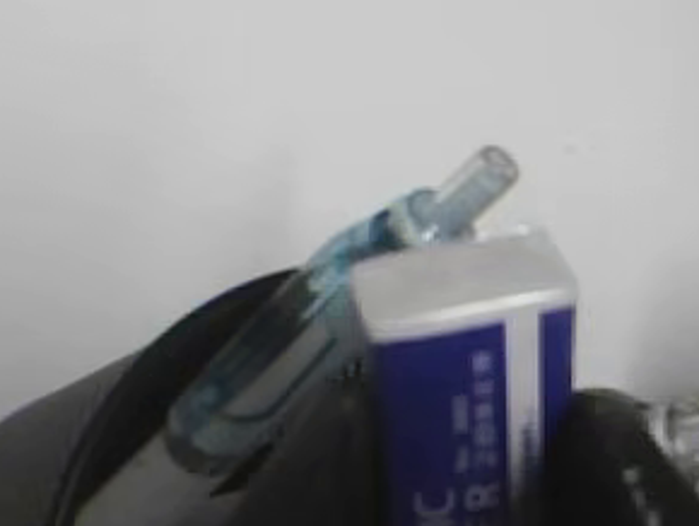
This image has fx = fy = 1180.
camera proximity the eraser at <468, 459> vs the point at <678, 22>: eraser at <468, 459>
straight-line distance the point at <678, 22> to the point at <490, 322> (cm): 27.9
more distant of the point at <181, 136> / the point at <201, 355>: point at <181, 136>
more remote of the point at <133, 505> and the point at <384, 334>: point at <133, 505>
